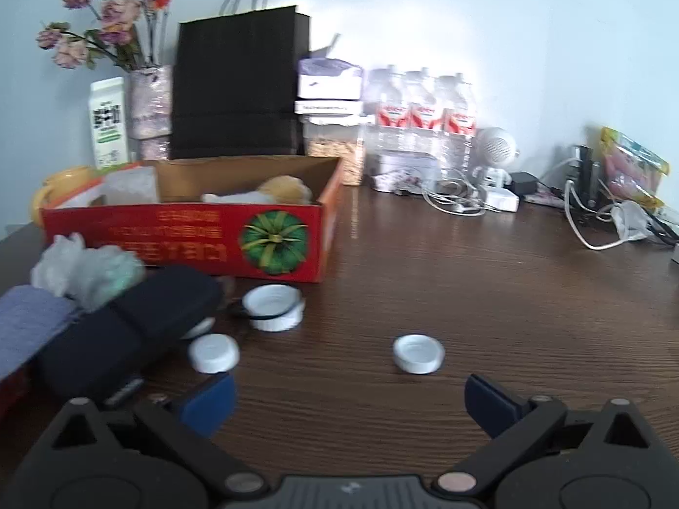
If the red cardboard box at pixel (282, 243) were picked up and set down at the white plastic lid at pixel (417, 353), which way would it have moved across the image: left or right?
Answer: Right.
Can you confirm whether the white plastic lid is wider than 70 millimeters?
Answer: No.
For the white plastic lid to reach the red cardboard box at pixel (282, 243), which vertical direction in the image does it need to move?
Answer: Up.
